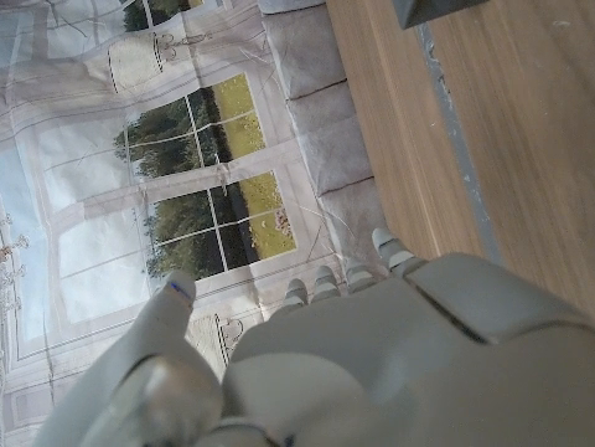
**What's nearer the camera in this picture, pixel column 456, row 214 or pixel column 238, row 121?**
pixel column 456, row 214

**What's nearer the camera in this picture, pixel column 465, row 70 or pixel column 155, row 143?**
pixel column 465, row 70

**What's nearer the camera in this picture, pixel column 568, row 129 or pixel column 208, row 108?**
pixel column 568, row 129

